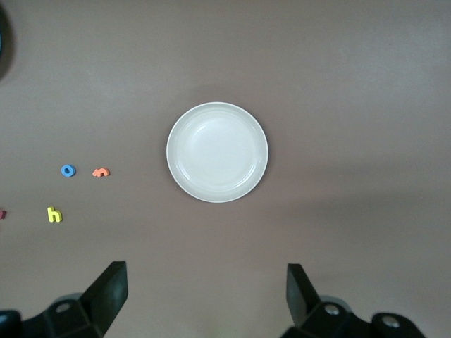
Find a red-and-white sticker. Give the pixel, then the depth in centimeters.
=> The camera can't see the red-and-white sticker from here.
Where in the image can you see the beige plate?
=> x=217, y=152
